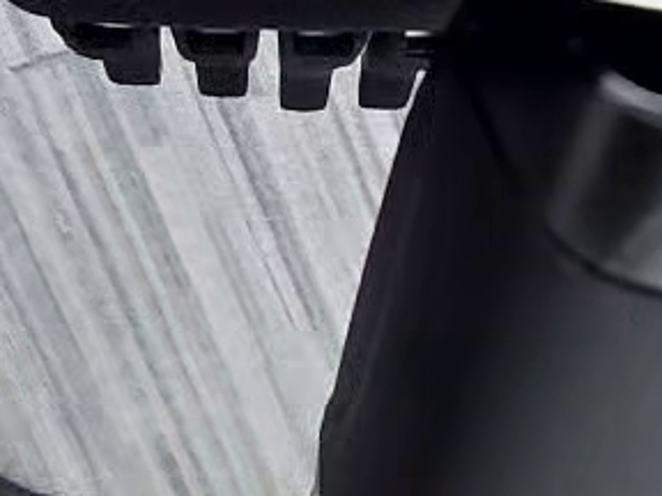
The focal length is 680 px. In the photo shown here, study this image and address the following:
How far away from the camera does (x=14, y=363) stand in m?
0.54

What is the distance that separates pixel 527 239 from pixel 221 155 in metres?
0.57

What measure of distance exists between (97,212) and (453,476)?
54.3cm

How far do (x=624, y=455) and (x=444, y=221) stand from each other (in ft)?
0.06

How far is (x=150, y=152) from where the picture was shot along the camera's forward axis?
57.0cm

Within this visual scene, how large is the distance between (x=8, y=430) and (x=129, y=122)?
0.27 m

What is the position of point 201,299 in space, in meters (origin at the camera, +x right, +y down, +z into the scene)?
(-0.116, 0.045, 0.604)

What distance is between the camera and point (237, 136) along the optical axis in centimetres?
60.3

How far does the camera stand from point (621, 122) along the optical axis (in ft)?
0.14

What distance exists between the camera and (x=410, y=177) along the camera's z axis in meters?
0.06

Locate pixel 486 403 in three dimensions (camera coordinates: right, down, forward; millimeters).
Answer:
(11, 11, 52)

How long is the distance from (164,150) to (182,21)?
0.52m

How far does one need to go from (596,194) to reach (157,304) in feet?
1.87

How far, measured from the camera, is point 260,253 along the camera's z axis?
62.5 cm

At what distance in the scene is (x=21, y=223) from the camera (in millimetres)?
530

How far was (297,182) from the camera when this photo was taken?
2.076ft

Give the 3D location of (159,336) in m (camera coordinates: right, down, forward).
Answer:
(-0.149, 0.076, 0.590)

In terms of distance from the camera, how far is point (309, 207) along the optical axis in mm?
640
